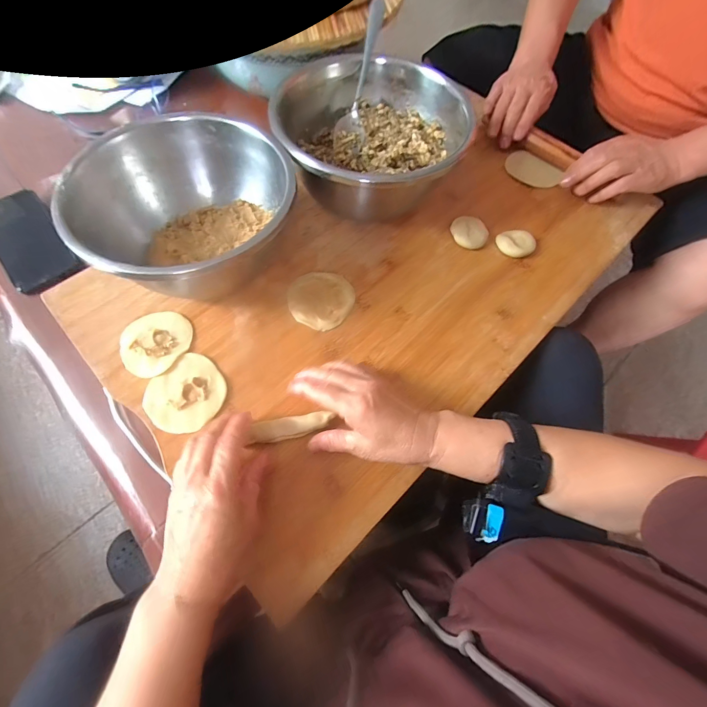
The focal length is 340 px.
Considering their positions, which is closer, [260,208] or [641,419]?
[260,208]

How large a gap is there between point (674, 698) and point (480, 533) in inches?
5.65

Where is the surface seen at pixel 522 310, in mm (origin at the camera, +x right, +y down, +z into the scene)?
(209, -53, 423)

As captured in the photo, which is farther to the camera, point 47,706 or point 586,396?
point 586,396

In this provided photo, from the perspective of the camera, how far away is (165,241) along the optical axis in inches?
16.53

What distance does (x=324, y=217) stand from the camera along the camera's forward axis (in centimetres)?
46.8

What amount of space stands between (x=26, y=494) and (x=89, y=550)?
189 millimetres

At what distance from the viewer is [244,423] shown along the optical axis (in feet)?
1.01

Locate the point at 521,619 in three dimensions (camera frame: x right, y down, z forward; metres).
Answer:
(0.101, 0.160, 0.206)

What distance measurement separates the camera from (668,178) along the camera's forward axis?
0.48m

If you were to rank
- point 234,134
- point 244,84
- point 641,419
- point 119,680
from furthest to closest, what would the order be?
point 641,419 > point 244,84 > point 234,134 > point 119,680

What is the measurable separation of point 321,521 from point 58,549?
70.2 cm

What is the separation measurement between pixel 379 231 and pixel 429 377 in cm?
21.9

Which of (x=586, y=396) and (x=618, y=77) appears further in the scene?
(x=618, y=77)

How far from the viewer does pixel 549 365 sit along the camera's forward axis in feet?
1.35

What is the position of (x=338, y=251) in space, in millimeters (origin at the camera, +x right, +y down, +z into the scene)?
(-19, -133, 447)

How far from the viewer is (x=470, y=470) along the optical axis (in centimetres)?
28.8

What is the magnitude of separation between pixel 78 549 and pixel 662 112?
1.32 metres

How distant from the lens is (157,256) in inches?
15.84

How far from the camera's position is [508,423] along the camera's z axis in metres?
0.30

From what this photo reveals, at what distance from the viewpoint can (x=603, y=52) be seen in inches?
23.56

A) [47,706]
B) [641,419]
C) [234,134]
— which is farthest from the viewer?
[641,419]

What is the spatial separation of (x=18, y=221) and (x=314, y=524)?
1.765 feet
